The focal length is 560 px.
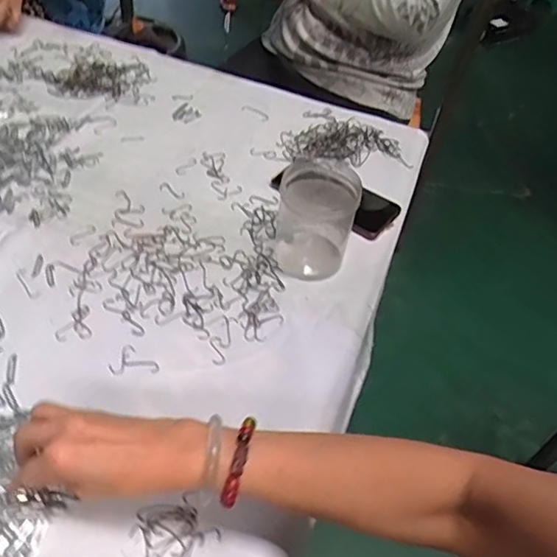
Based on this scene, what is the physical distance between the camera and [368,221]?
27.78 inches

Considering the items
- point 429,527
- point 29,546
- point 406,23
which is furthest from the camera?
point 406,23

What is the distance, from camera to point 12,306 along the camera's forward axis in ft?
1.923

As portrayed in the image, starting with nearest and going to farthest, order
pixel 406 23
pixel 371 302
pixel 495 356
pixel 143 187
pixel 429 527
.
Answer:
1. pixel 429 527
2. pixel 371 302
3. pixel 143 187
4. pixel 406 23
5. pixel 495 356

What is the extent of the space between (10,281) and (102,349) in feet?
0.450

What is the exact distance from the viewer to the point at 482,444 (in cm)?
138.3

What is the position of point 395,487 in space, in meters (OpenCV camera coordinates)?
(0.076, 0.136, 0.364)

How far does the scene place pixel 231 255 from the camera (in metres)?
0.663

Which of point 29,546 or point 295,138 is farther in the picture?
point 295,138

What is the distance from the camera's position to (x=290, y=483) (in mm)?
380

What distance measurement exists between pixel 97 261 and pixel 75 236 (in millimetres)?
50

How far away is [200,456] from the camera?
1.298 ft

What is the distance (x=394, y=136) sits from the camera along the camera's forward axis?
841 millimetres

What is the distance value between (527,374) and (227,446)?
51.55 inches

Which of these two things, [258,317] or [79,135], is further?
[79,135]

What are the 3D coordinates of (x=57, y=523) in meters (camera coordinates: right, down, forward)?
(-0.177, 0.196, 0.448)

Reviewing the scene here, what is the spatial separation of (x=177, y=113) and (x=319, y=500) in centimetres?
63.3

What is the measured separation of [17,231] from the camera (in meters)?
0.651

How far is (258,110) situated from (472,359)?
953mm

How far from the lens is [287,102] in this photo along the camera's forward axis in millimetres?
875

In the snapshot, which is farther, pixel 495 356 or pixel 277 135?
pixel 495 356

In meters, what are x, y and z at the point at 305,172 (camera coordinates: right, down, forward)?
(0.031, -0.125, 0.655)

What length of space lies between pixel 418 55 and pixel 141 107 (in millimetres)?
453
